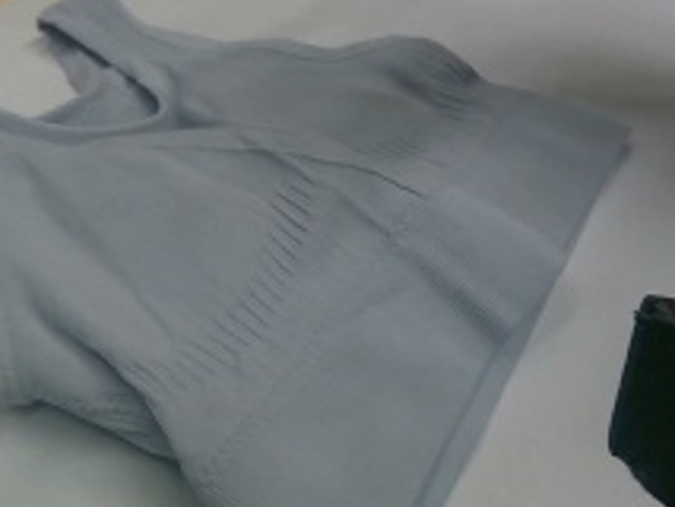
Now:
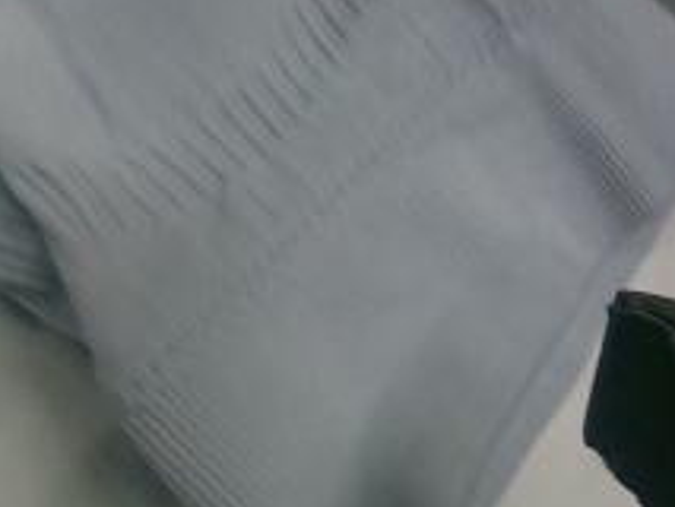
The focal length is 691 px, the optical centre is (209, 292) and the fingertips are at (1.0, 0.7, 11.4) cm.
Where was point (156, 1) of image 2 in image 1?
[184, 260]
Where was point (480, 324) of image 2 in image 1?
[406, 416]
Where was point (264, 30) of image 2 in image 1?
[248, 264]
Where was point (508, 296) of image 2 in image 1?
[422, 397]
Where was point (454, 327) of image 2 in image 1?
[389, 420]
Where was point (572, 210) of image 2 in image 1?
[457, 338]
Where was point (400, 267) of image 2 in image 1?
[349, 389]
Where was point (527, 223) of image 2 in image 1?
[428, 350]
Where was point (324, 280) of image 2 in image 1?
[303, 403]
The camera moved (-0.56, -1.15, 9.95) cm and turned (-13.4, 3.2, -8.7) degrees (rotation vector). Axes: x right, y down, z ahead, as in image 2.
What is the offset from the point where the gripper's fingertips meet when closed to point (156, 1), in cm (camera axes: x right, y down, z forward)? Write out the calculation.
Match in image 1: (184, 260)
Lens distortion: small
Without the rotation = (184, 260) rotated by (13.4, -3.2, 8.7) degrees = (161, 87)
Parallax in y = 87 - 1 = 86 px
Pixels from centre = 87 - 292 = -205 px
Depth = (focal length × move down - pixels from centre × move ahead) / parallax = (691 × (-1.15) - (-205) × 9.95) / 86 = (-794.65 - (-2039.75)) / 86 = 1245.1 / 86 = 14.5 cm
Right of the camera = (x - centre x) × depth / focal length = (156 - 209) × 14.5 / 691 = -1.1 cm
Down from the camera = (y - centre y) × depth / focal length = (1 - 292) × 14.5 / 691 = -6.1 cm
Offset = (right, down, depth) - fingertips = (-1.1, -6.1, 14.5) - (1.0, 0.7, 11.4) = (-2.1, -6.8, 3.1) cm
Would closing now pinch that exact spot? no
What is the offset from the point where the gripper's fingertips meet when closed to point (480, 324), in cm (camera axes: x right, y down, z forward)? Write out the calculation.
Match in image 1: (406, 416)
Lens distortion: small
Without the rotation = (406, 416) rotated by (13.4, -3.2, 8.7) degrees = (353, 278)
Parallax in x = 353 - 480 = -127 px
Pixels from centre = 353 - 209 = 144 px
Depth = (focal length × move right - pixels from centre × move ahead) / parallax = (691 × (-0.56) - 144 × 9.95) / (-127) = (-386.96 - 1432.8) / (-127) = -1819.76 / (-127) = 14.3 cm
Right of the camera = (x - centre x) × depth / focal length = (480 - 209) × 14.3 / 691 = 5.6 cm
Down from the camera = (y - centre y) × depth / focal length = (324 - 292) × 14.3 / 691 = 0.7 cm
Offset = (right, down, depth) - fingertips = (5.6, 0.7, 14.3) - (1.0, 0.7, 11.4) = (4.6, 0.0, 2.9) cm
Would closing now pinch that exact spot? no
